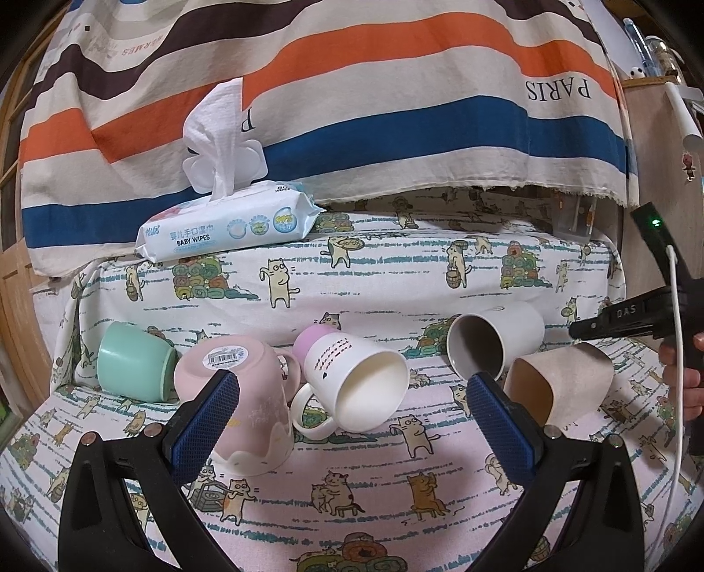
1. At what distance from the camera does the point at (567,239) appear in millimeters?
The depth is 324 mm.
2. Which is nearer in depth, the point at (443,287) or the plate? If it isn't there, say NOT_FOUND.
NOT_FOUND
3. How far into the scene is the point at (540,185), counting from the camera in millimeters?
Its depth is about 316 mm.
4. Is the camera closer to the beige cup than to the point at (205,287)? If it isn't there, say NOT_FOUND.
yes
